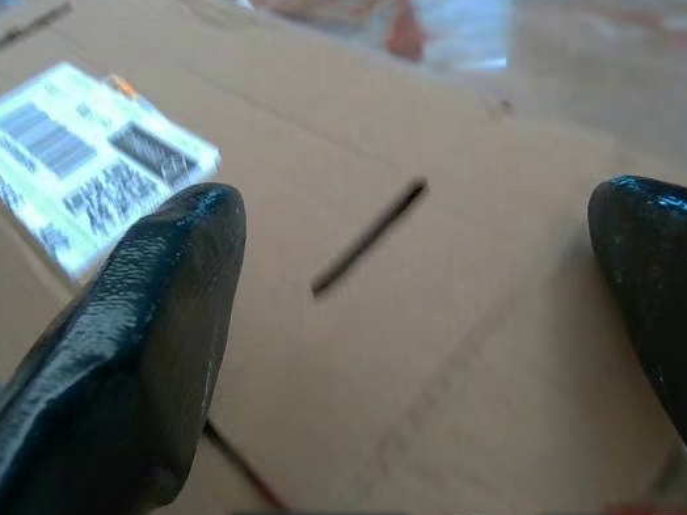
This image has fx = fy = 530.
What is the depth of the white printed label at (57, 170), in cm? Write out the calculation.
Real span ≈ 5.1 cm
Endpoints: (11, 210), (137, 101)
Span in the image = √((137 − 11)² + (210 − 101)²) = 167 px
Depth = focal length × real span ÷ span in the image = 530 × 5.1 ÷ 167 = 16.2 cm
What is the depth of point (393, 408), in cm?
8.8
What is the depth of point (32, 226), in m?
0.143
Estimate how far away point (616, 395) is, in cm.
8.4
